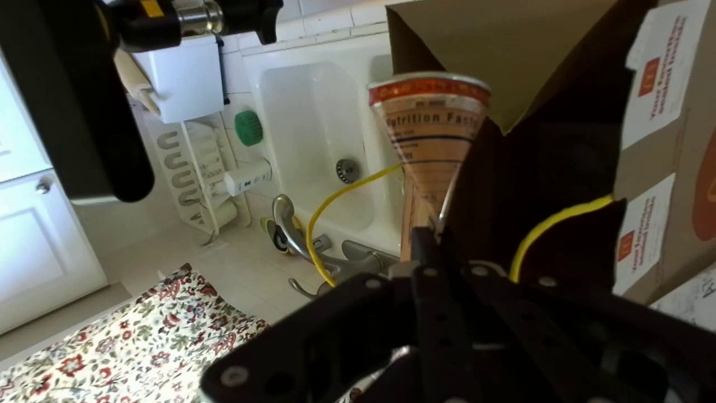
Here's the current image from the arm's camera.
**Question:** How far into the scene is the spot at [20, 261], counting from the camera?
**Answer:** Measured from the camera, the spot at [20, 261] is 1117 mm away.

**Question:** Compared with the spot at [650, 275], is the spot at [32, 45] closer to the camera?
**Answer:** Yep.

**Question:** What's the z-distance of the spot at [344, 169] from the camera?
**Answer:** In camera coordinates, the spot at [344, 169] has a depth of 1255 mm.

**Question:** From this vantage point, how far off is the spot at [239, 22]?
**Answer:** The depth of the spot at [239, 22] is 259 mm.

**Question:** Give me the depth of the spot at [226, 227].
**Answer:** The depth of the spot at [226, 227] is 1563 mm.

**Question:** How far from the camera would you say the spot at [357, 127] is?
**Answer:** The range from the camera to the spot at [357, 127] is 1140 mm.

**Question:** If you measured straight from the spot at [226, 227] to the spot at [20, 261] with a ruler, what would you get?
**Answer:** Going straight from the spot at [226, 227] to the spot at [20, 261] covers 613 mm.

